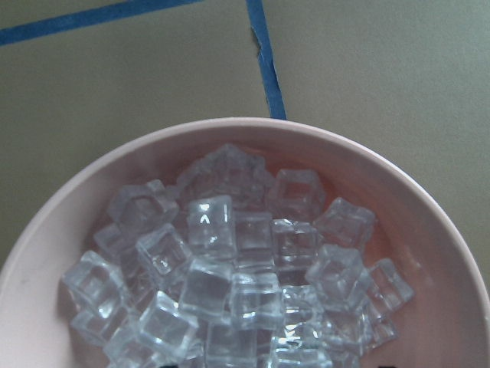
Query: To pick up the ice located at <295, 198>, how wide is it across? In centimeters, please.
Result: 3.1
